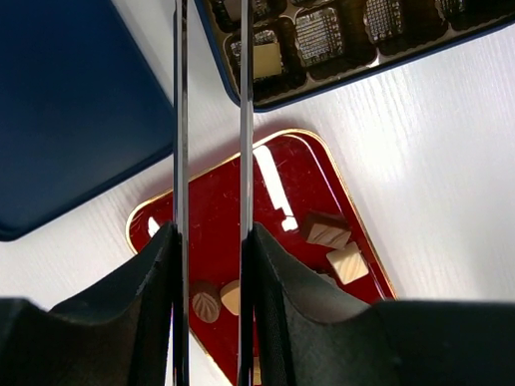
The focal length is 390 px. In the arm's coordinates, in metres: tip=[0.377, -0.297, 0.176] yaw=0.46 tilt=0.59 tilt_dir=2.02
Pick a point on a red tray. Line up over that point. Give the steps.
Red tray: at (296, 177)
Where the gripper would land: (212, 148)
Offset right in the picture ≈ 0.066 m
Offset up in the picture ≈ -0.023 m
Picture right, in the arm's axes = (cos(yaw), sin(yaw)) = (cos(0.46), sin(0.46)) = (0.896, 0.444)
Picture up, in the arm's axes = (-sin(yaw), cos(yaw)) = (-0.444, 0.896)
Move = offset right × picture right + offset up × picture up = 0.066 × (0.896, 0.444) + (-0.023) × (-0.444, 0.896) = (0.069, 0.009) m
Target = tip + move = (0.377, -0.297) + (0.069, 0.009) = (0.446, -0.288) m
Length of the move = √(0.069² + 0.009²) = 0.070 m
Lined up before moving (within 0.02 m)? 0.070 ≥ 0.02, so no
